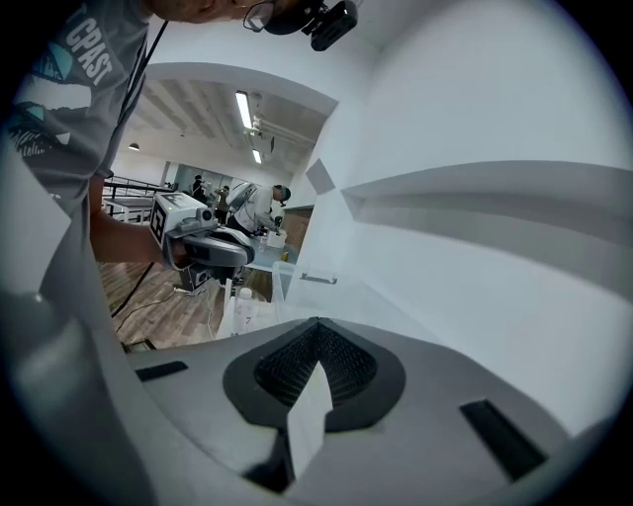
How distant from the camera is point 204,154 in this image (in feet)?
9.50

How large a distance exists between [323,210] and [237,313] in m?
0.66

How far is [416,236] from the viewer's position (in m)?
0.45

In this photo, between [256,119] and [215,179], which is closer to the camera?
[256,119]

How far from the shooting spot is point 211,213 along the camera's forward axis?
221 millimetres

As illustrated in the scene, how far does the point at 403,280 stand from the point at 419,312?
12.2 centimetres

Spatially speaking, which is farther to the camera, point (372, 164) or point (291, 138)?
point (291, 138)

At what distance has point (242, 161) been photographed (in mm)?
3269

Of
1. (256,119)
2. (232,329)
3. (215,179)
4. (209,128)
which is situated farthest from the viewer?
(215,179)

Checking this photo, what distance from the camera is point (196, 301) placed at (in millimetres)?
1234

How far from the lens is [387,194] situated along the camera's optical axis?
562 mm

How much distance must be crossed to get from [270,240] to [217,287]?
91.2 centimetres

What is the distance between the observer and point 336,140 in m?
0.67

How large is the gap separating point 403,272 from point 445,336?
0.793 feet

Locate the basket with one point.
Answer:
(298,286)

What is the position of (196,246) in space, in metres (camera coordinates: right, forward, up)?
(-0.169, 0.171, 0.002)

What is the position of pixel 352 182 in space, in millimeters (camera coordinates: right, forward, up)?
(161, 651, 310)

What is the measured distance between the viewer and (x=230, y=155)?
313.6 centimetres
